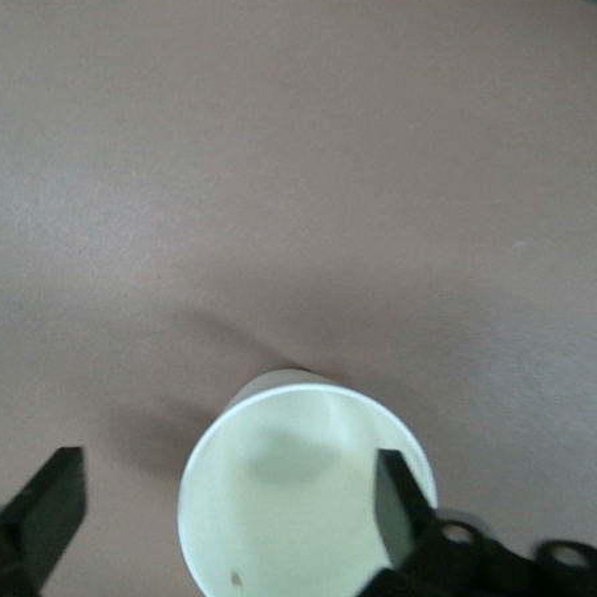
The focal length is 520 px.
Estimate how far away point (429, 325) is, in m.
0.235
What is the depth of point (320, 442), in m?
0.233
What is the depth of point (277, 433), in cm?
23.3
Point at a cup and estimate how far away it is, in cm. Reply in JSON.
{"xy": [276, 518], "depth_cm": 20.8}
